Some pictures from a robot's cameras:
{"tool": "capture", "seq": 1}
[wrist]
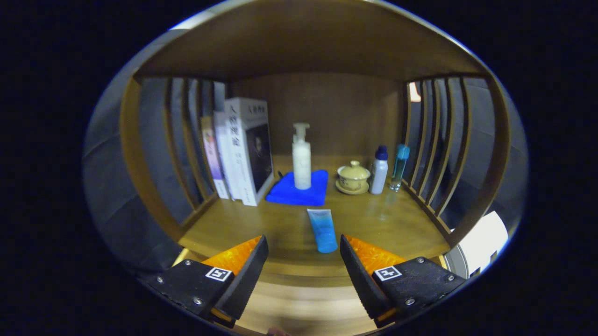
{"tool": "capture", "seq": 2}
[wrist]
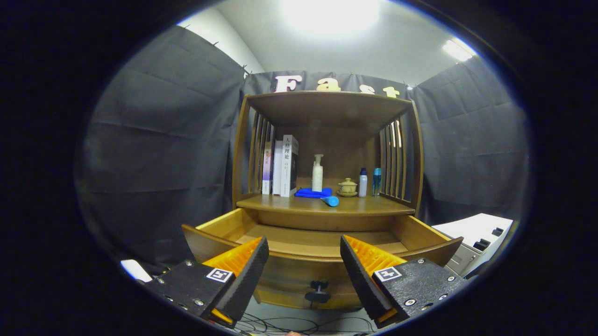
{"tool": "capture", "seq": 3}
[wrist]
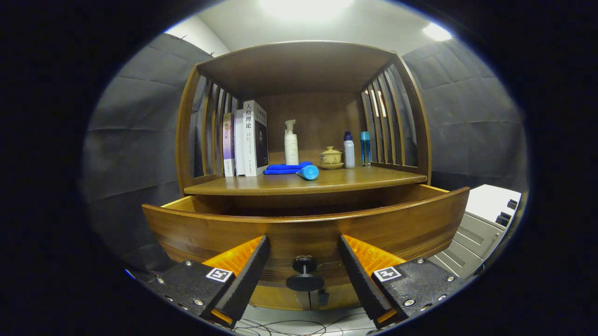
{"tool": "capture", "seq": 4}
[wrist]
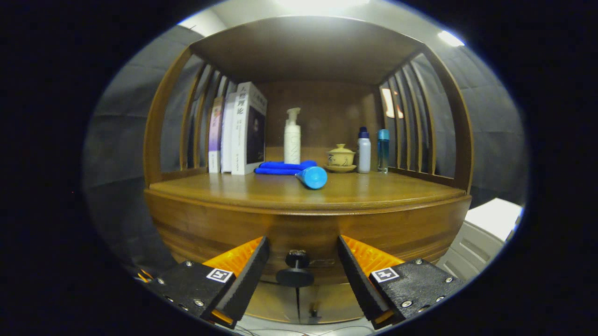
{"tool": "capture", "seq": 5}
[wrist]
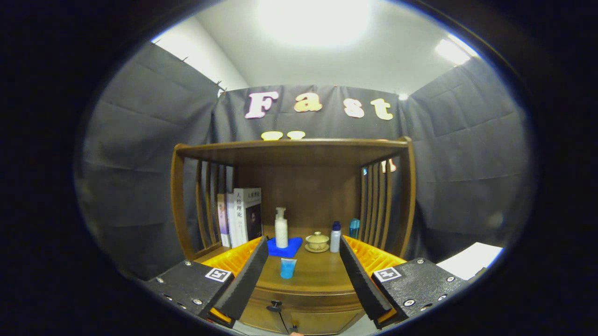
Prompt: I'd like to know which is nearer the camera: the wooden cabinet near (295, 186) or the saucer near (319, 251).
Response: the saucer

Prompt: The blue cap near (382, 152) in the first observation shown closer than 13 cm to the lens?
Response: nope

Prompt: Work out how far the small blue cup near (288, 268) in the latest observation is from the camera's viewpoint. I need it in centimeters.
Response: 32.9 cm

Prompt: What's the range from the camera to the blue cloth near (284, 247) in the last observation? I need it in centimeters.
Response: 49.0 cm

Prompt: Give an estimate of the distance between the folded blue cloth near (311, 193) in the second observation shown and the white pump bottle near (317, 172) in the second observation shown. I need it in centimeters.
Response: 10.5 cm

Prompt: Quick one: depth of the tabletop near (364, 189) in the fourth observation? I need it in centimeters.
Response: 20.7 cm

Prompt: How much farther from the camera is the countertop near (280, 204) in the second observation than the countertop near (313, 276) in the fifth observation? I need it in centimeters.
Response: 12.2 cm

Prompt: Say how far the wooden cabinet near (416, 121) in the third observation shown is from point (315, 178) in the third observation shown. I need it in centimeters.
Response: 28.1 cm

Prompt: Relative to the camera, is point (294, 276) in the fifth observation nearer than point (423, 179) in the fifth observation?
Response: yep

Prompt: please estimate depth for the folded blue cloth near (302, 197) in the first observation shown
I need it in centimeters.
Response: 34.4 cm

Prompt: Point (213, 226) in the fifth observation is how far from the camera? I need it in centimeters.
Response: 44.1 cm

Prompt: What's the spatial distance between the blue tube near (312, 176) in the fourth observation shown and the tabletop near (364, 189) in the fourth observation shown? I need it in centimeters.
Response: 7.8 cm

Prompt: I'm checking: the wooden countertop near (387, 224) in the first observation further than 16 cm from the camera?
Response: yep

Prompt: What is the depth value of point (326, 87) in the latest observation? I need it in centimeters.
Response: 113.7 cm

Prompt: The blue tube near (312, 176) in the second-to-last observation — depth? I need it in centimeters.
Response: 21.1 cm

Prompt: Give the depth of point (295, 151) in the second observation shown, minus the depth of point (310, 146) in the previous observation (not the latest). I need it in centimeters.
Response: 16.6 cm

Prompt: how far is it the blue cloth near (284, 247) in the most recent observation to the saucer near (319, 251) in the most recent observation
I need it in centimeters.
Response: 12.6 cm

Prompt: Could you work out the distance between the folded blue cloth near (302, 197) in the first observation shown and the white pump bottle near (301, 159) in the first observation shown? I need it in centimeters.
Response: 10.0 cm

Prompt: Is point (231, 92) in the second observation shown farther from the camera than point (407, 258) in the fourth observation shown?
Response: yep

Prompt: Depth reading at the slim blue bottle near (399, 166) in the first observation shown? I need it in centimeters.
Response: 34.6 cm

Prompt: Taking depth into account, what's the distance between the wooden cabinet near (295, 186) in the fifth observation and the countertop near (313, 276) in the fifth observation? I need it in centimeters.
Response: 39.1 cm

